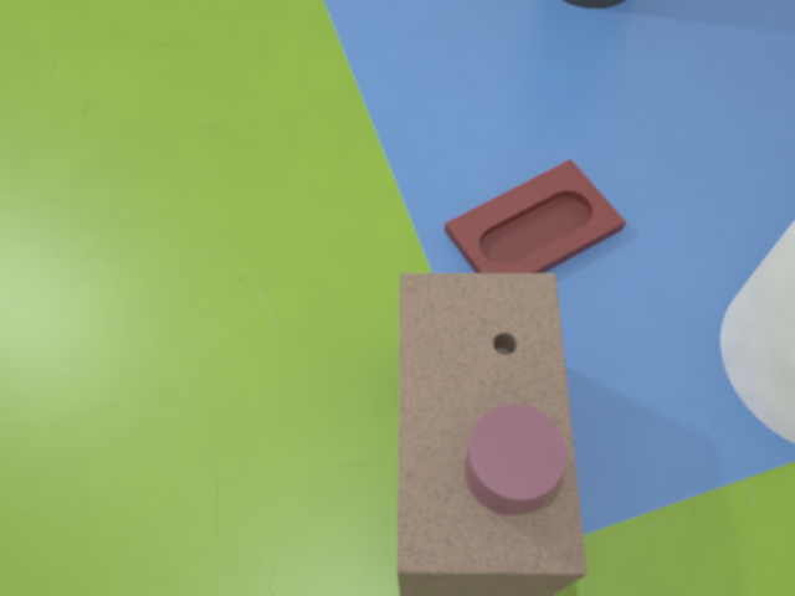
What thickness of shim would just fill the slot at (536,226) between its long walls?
2.3 cm

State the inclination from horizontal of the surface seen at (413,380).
0°

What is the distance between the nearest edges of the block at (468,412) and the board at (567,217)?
2.5 cm

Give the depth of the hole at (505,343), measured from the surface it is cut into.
1.3 cm

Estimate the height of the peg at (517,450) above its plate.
2.3 cm

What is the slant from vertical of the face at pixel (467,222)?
90°

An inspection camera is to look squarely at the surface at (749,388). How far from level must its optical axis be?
2°

